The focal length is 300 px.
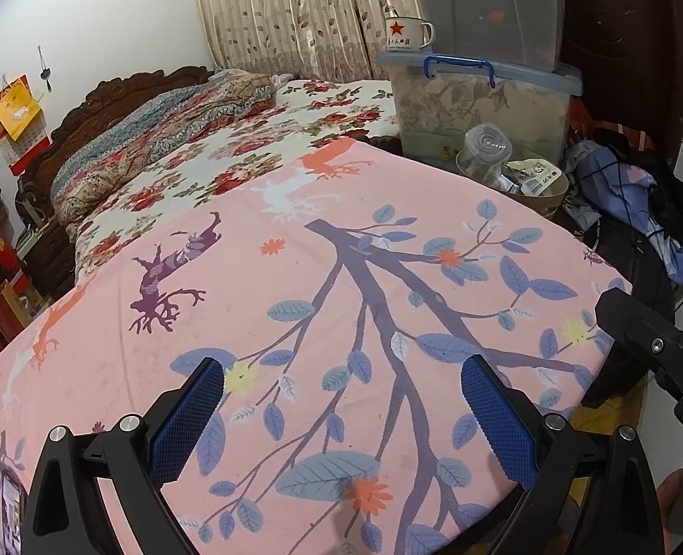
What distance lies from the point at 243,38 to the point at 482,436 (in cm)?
236.6

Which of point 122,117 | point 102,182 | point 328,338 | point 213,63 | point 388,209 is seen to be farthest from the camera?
point 213,63

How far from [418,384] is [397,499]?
8.8cm

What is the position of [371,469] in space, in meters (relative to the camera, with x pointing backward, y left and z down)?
(-0.170, -0.020, 0.129)

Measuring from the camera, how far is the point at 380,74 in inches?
48.63

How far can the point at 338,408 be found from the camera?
206mm

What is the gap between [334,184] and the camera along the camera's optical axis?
0.46 m

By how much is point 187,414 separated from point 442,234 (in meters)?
0.31

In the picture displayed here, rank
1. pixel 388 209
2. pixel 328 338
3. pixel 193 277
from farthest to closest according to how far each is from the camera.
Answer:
pixel 388 209 > pixel 193 277 > pixel 328 338

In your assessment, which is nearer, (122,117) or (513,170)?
(513,170)

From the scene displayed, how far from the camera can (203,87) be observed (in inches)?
65.69

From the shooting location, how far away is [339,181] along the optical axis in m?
0.47

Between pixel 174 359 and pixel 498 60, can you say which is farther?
pixel 498 60

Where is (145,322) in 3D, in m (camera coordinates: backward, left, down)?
(-0.299, 0.234, 0.054)

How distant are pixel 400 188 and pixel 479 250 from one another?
167mm

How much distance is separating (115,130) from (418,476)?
2.26 m

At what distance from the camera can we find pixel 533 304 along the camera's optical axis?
0.783 ft

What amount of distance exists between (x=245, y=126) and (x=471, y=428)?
1.41 meters

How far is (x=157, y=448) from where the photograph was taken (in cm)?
5.8

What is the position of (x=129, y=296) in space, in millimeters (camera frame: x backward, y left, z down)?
(-346, 300, 26)

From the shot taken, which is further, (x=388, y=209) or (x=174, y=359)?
(x=388, y=209)

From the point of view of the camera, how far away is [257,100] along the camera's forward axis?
1308 mm

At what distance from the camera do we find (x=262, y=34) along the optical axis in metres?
1.39
